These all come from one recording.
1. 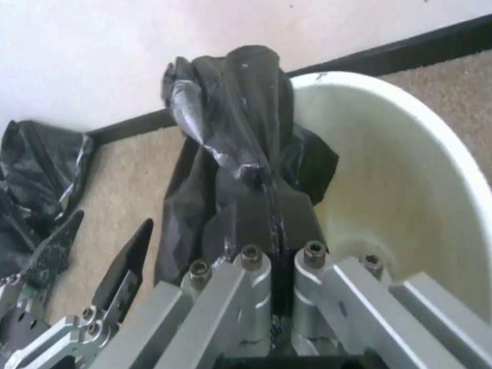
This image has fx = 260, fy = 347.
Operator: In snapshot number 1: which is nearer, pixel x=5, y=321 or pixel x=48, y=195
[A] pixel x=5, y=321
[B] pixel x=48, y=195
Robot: A
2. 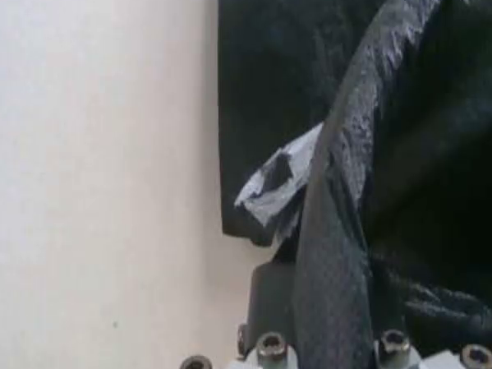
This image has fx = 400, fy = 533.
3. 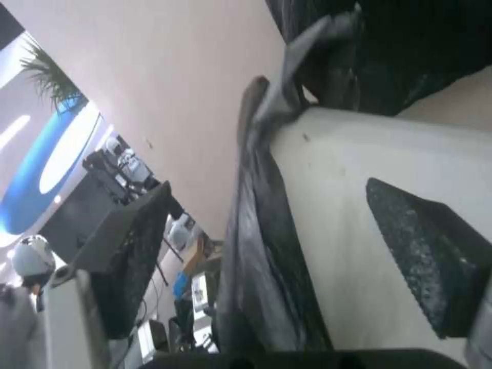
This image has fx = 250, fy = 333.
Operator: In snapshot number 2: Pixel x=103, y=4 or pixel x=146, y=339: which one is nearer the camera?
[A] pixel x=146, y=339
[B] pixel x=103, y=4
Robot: B
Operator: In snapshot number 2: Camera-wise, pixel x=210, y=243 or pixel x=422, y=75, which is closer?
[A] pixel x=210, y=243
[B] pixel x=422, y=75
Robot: B
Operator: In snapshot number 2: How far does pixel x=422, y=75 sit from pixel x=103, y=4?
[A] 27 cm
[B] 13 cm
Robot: A
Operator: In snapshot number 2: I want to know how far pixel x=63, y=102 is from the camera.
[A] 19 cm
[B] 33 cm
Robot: B
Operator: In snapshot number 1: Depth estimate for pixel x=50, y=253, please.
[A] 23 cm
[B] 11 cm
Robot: A
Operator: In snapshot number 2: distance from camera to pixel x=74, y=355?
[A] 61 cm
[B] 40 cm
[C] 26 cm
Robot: B
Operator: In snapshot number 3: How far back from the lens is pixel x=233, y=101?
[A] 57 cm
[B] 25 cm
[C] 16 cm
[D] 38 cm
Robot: A
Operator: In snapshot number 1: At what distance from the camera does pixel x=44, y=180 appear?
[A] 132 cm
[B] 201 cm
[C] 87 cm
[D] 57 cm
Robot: D
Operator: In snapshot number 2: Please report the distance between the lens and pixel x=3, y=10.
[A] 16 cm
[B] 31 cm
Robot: B
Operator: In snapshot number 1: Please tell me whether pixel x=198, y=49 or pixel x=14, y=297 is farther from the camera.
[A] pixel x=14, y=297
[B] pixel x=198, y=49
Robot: B
